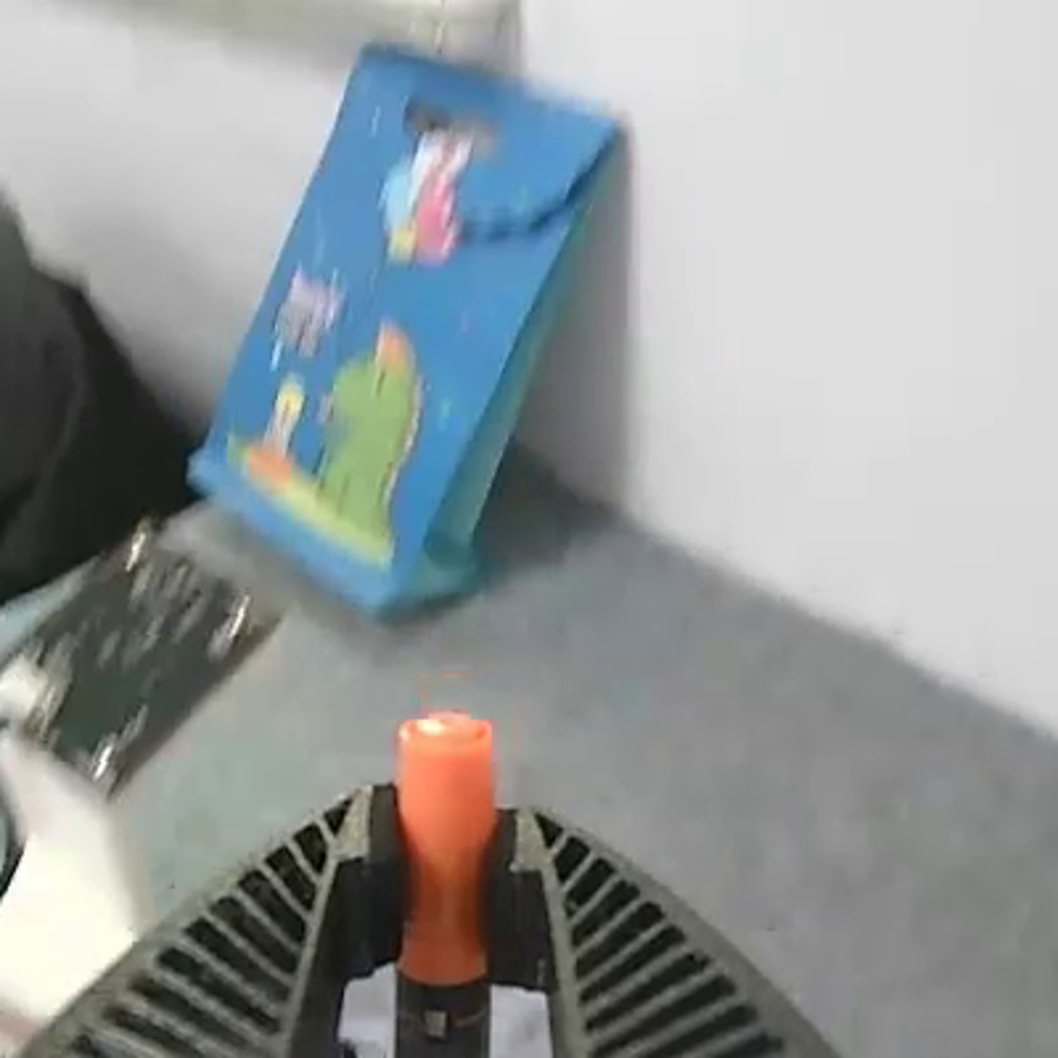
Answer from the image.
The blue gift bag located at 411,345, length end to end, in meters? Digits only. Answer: 0.280
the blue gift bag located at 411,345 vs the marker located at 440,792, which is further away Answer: blue gift bag
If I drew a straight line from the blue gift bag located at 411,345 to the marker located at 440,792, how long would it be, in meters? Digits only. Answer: 0.550
